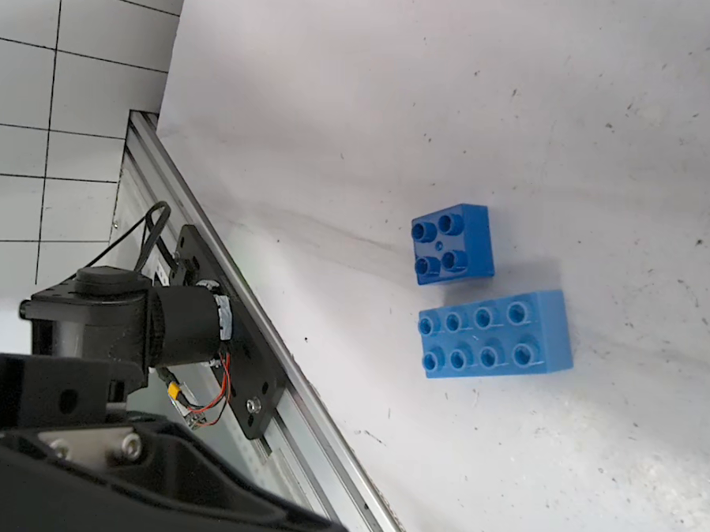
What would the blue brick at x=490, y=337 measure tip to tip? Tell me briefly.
0.064 m, roughly.
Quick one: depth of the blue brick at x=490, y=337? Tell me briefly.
Close to 0.231 m.
